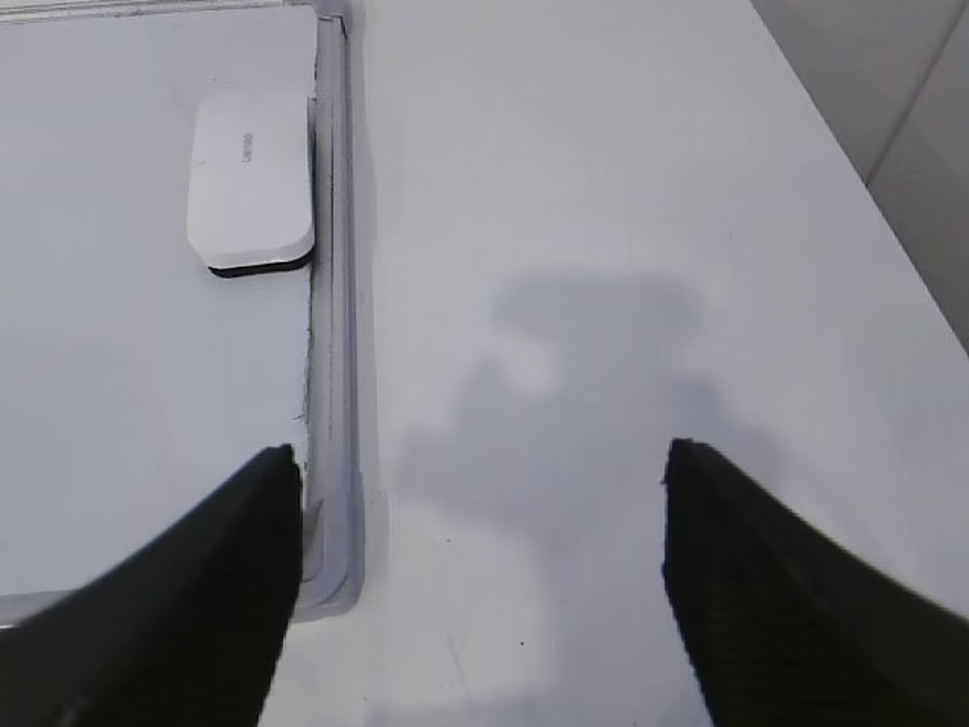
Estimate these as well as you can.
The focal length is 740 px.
- I'm about to grab the white rounded-rectangular plastic eraser near (x=250, y=182). How wide is it?
- It's about 6.3 cm across.
- What is the depth value of the white rounded-rectangular plastic eraser near (x=250, y=182)?
- Somewhere near 39.8 cm.
